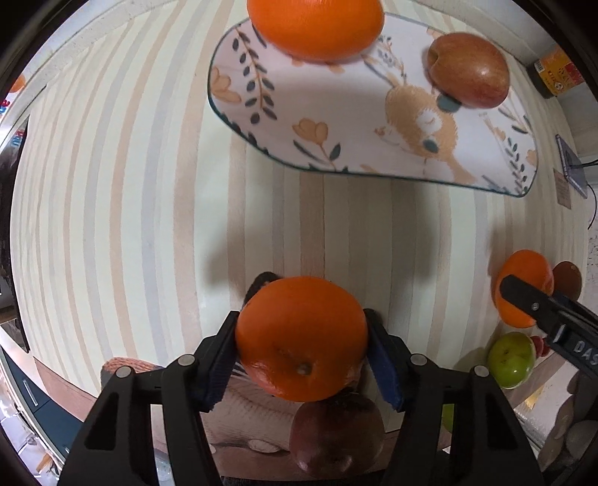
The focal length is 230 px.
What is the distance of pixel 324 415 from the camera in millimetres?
114

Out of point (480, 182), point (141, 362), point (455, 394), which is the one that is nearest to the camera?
point (455, 394)

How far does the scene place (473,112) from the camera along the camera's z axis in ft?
0.415

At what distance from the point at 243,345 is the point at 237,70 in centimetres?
15.9

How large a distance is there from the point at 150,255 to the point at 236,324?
87mm

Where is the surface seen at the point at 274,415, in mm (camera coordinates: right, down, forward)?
(-21, 125, 146)

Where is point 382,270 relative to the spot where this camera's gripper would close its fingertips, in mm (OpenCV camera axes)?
(52, -24, 10)

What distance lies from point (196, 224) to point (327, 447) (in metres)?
0.157

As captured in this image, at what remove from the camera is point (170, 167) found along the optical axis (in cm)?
13.0

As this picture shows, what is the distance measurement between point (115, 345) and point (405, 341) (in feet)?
0.773

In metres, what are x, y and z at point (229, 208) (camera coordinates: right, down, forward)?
(-0.044, -0.028, 0.134)

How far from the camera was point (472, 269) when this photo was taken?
14.3 cm

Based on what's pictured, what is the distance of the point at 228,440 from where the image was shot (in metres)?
0.147

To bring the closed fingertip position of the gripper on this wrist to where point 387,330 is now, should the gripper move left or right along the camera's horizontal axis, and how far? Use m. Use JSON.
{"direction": "right", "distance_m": 0.059}

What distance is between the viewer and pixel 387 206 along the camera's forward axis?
137 mm

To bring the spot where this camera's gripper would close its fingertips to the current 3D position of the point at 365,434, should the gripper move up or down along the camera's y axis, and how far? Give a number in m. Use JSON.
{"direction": "down", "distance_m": 0.072}

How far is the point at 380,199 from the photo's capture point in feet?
0.448

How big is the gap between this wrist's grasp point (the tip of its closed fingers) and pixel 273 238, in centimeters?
4.7

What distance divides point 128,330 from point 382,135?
23.3 centimetres

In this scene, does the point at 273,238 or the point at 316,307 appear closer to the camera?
the point at 316,307

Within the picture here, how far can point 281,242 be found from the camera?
5.37 inches

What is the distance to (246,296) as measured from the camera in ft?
0.454

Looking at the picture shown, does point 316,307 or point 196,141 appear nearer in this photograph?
point 316,307

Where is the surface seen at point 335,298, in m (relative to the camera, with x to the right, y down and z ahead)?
(0.015, 0.019, 0.097)

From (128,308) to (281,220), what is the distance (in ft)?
0.447

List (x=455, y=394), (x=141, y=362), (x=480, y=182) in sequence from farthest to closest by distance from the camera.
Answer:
1. (x=141, y=362)
2. (x=480, y=182)
3. (x=455, y=394)

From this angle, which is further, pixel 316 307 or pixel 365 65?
pixel 365 65
